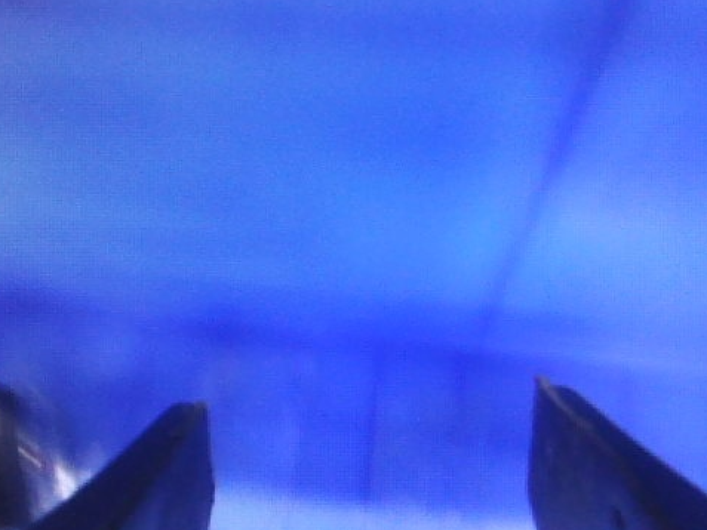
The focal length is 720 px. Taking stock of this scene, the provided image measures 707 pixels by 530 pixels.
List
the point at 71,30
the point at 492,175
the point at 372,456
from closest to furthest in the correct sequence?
the point at 71,30, the point at 492,175, the point at 372,456

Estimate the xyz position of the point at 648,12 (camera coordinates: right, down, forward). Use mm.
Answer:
(32, -28, 79)

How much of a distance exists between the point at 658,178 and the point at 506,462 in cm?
9.6

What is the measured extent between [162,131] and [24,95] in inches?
0.75

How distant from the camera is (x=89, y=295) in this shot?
0.18m

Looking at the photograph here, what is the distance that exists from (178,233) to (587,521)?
8.9 cm

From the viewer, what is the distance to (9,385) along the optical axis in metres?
0.19

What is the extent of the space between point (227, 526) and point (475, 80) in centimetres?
13.1

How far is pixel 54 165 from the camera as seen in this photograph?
0.12 meters

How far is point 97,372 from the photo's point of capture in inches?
7.50

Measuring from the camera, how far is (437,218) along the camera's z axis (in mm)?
126

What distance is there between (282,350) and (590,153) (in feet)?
0.36

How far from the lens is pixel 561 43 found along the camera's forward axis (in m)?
0.09

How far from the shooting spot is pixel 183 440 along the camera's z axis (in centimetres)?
10.1

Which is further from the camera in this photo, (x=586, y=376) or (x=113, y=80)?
(x=586, y=376)

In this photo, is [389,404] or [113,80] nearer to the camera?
[113,80]

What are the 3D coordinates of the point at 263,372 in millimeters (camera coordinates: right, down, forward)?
(-24, 28, 191)

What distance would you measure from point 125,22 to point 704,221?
0.307 ft

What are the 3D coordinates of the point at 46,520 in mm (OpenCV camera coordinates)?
(-34, 28, 82)

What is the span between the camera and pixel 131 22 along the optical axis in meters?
0.09

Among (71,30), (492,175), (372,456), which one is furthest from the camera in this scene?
(372,456)

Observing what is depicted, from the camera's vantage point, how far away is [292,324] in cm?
18.1
